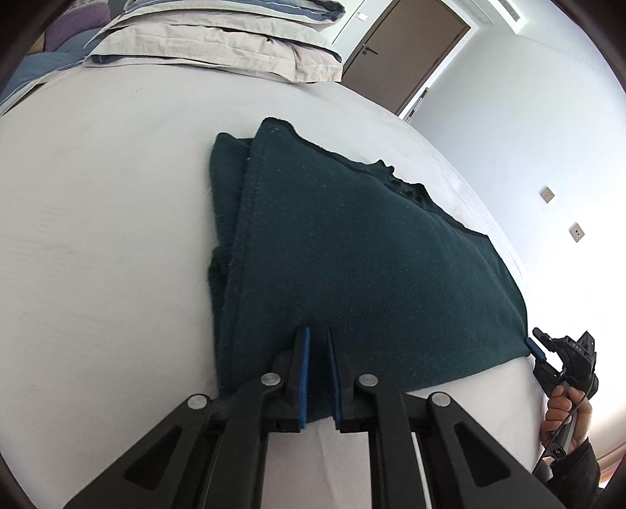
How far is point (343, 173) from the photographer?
0.678 feet

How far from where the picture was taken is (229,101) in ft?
0.92

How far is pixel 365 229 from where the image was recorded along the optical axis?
0.585ft

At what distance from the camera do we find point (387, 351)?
0.14 meters

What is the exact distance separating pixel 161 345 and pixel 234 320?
0.04 metres

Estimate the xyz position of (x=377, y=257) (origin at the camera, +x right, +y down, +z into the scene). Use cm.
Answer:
(4.6, -1.0, 16.8)

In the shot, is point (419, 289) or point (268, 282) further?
point (419, 289)

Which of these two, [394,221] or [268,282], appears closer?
[268,282]

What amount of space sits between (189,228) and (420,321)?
0.17m

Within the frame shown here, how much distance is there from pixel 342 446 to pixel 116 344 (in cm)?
12.2

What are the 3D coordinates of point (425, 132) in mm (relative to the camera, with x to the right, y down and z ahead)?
(1159, -1433, 1978)

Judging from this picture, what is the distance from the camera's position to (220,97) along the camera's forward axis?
10.99 inches

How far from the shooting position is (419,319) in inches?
6.27

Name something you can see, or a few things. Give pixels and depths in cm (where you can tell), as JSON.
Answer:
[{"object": "brown door", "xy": [399, 51]}, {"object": "white bed sheet", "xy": [97, 235]}, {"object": "dark teal fleece garment", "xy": [352, 254], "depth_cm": 16.0}]

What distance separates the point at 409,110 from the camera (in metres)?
2.12

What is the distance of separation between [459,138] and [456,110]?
342 millimetres

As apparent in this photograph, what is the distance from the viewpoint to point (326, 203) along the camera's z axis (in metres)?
0.17

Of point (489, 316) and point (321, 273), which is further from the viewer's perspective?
point (489, 316)
